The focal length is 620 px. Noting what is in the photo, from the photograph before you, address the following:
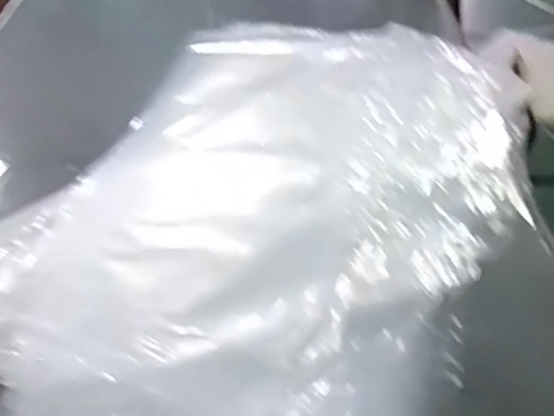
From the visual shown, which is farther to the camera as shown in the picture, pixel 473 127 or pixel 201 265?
pixel 473 127

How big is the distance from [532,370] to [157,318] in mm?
339

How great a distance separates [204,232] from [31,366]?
22.3 cm

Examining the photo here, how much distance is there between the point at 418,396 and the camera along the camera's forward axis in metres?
0.52

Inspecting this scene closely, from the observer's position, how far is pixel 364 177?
2.360 feet

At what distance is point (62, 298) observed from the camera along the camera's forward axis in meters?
0.61

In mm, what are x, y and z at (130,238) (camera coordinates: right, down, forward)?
(-158, 33, 665)

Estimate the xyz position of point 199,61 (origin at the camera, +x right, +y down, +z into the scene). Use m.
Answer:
(-0.115, -0.215, 0.938)

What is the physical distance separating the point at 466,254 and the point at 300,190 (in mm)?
192

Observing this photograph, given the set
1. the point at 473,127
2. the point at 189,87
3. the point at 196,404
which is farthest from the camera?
the point at 189,87

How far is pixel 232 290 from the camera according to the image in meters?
0.62

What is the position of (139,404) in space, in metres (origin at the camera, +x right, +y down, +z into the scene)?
(-0.119, 0.170, 0.522)

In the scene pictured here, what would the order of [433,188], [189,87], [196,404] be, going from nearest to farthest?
[196,404]
[433,188]
[189,87]

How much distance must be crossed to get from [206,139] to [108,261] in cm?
20.7

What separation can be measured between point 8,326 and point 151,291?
139mm

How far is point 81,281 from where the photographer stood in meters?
0.63

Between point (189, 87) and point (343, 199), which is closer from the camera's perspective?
point (343, 199)

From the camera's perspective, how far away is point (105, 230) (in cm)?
67.1

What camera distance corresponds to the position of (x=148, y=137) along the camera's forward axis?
785mm

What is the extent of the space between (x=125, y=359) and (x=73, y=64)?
2.102ft

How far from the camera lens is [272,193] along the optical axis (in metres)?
0.70

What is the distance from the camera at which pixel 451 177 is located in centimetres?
73.1

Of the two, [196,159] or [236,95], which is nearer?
[196,159]
